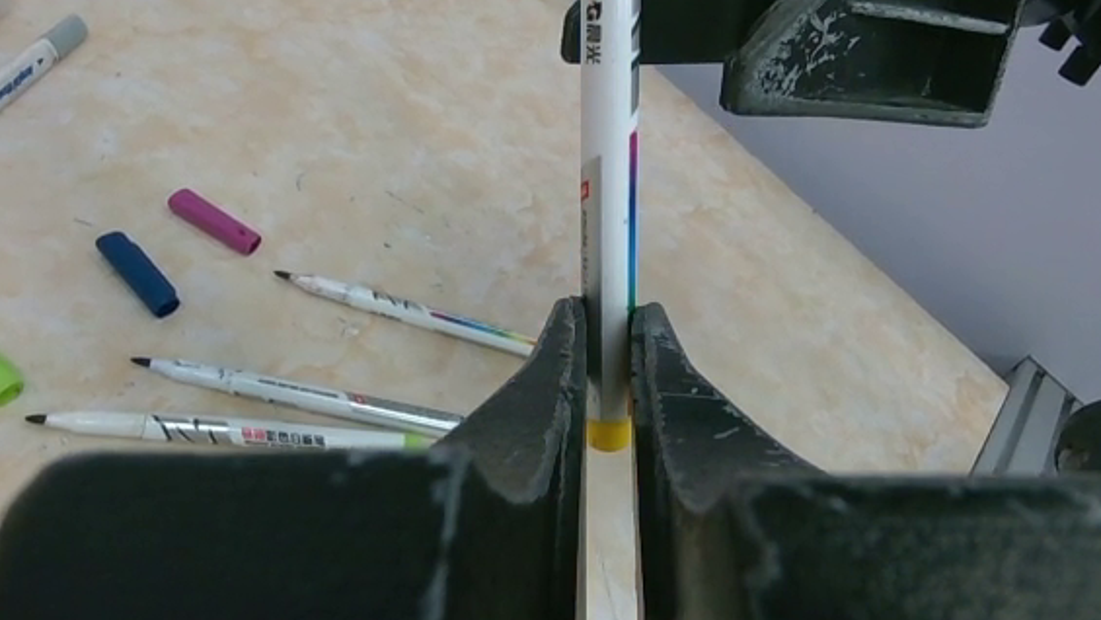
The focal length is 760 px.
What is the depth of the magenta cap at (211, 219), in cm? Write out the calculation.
Real span ≈ 4.4 cm
Edges: (173, 195), (255, 247)
Span in the image = √((255 − 173)² + (247 − 195)²) = 97 px
Depth = focal length × real span / span in the image = 760 × 4.4 / 97 = 34.5 cm
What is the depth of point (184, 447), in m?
0.271
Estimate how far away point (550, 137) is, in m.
0.555
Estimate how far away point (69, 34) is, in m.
0.385
